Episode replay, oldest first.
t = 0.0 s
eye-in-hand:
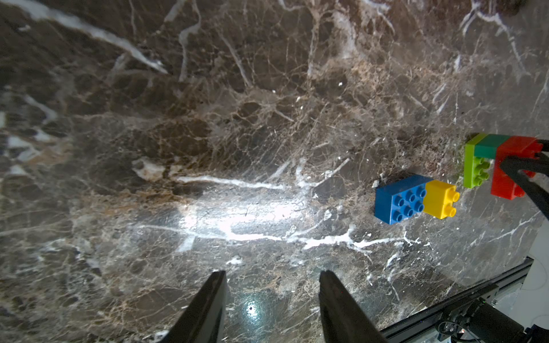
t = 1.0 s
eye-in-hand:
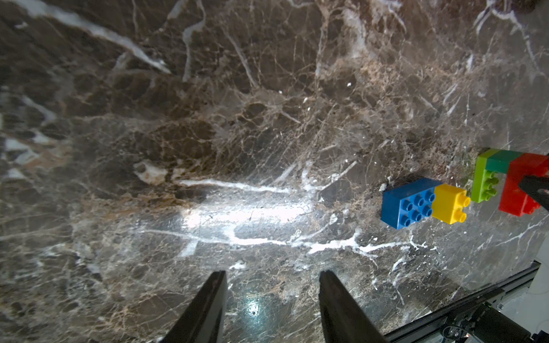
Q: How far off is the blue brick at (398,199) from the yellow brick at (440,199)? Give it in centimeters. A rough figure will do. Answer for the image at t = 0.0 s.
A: 5
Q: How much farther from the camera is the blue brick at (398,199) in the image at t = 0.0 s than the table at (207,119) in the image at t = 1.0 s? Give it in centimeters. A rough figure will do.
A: 7
